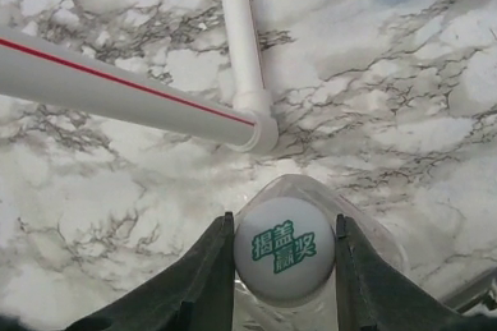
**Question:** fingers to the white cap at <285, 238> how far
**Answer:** 1.3 cm in a straight line.

